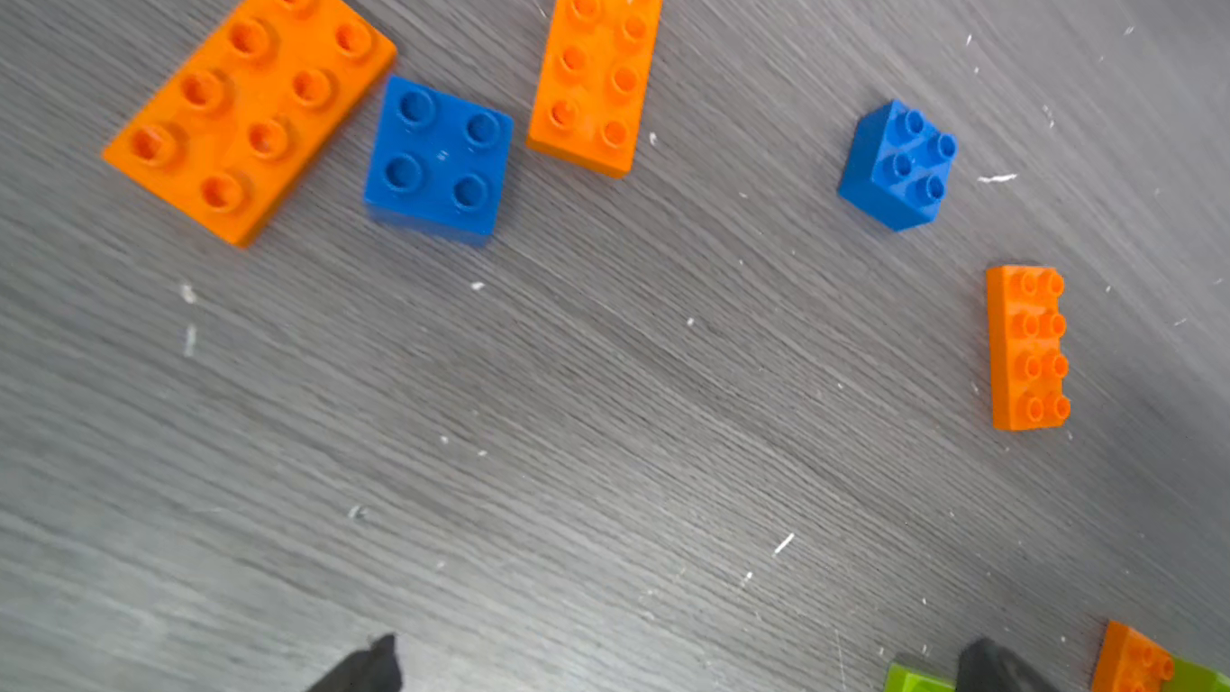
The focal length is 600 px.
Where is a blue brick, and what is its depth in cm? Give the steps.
Position in the image: (439, 159)
Edges: (423, 231), (454, 97)
Size in the image = sqrt((454 - 423)^2 + (231 - 97)^2) = 138 px
Actual size ≈ 3.3 cm
Depth = focal length * actual size / size in the image = 600 * 3.3 / 138 = 14.3 cm
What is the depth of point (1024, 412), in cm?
24.3
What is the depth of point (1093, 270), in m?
0.285
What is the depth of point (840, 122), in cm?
22.9
